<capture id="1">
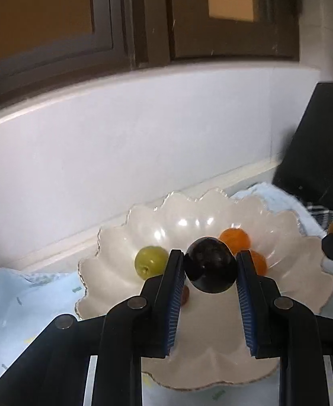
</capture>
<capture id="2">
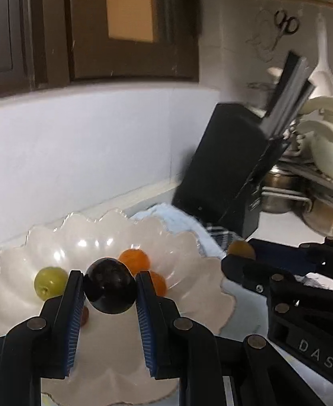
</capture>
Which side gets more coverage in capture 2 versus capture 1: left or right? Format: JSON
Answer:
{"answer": "right"}
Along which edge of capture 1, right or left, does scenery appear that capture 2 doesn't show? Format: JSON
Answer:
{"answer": "left"}
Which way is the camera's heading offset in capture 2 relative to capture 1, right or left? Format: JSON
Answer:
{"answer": "right"}
